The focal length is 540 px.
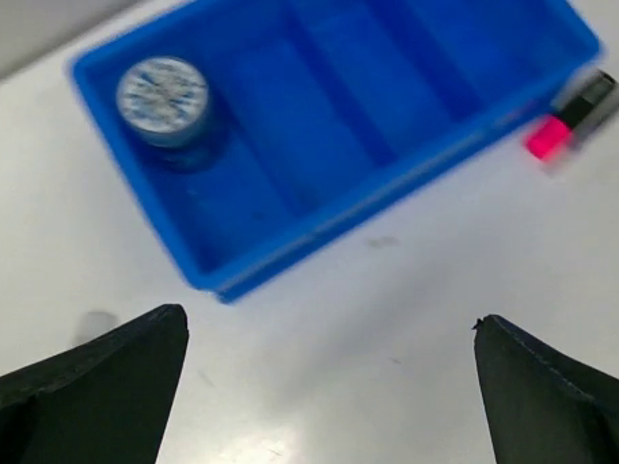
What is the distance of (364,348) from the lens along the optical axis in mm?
411

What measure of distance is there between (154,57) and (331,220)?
19.4 centimetres

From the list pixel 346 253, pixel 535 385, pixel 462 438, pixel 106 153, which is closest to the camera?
pixel 535 385

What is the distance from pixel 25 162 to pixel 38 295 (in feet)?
0.38

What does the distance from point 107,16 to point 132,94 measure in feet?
0.52

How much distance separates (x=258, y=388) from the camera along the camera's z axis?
40.5cm

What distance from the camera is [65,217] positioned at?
0.45 meters

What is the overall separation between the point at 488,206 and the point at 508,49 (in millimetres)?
148

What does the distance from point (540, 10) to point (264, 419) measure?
384 millimetres

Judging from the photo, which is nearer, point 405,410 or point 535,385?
point 535,385

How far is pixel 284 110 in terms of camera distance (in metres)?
0.47

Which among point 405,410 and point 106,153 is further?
point 106,153

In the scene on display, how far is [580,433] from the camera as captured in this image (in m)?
0.08

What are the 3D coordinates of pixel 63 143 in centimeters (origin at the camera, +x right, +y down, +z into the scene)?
(-20.8, -7.5, 47.1)

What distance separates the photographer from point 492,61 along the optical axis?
47.8 cm

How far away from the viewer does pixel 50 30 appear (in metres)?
0.48

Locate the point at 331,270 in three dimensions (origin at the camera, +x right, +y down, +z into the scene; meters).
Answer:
(0.019, 0.032, 0.430)

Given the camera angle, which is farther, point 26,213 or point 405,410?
point 26,213

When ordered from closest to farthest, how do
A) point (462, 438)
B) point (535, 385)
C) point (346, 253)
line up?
1. point (535, 385)
2. point (462, 438)
3. point (346, 253)

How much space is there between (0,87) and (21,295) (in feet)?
0.62

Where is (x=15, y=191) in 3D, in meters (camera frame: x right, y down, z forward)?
(-0.242, -0.032, 0.459)

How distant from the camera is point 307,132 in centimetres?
46.3

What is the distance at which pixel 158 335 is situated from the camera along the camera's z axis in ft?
0.43
